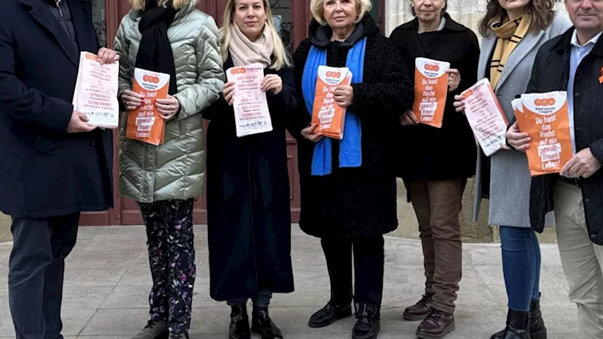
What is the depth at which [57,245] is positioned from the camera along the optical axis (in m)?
4.06

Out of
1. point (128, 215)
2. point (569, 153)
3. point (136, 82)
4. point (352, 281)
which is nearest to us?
point (569, 153)

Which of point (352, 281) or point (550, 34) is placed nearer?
point (550, 34)

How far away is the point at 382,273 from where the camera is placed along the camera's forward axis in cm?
450

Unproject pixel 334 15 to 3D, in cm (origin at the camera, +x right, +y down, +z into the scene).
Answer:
(17, -78, 438)

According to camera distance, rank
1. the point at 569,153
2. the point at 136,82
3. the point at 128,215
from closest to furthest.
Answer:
the point at 569,153 < the point at 136,82 < the point at 128,215

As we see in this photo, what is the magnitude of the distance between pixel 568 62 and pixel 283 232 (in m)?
1.69

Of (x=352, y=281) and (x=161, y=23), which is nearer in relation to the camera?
(x=161, y=23)

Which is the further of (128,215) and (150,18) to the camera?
(128,215)

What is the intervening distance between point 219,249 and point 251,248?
0.53ft

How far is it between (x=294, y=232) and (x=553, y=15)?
3.70 metres

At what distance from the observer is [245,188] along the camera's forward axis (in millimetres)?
4333

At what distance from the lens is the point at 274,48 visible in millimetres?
4346

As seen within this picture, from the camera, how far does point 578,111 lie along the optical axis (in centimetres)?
342

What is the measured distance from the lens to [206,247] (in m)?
6.79

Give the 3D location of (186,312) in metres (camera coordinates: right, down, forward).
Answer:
(-0.57, 0.71, 4.29)

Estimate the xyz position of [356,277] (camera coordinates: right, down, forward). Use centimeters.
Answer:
(29, 57, 455)

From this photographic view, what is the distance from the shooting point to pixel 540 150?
352 cm

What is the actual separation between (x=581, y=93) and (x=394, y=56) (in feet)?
4.00

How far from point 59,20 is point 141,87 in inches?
18.8

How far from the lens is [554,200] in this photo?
145 inches

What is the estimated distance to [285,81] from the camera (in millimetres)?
4370

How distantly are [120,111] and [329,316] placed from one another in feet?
5.29
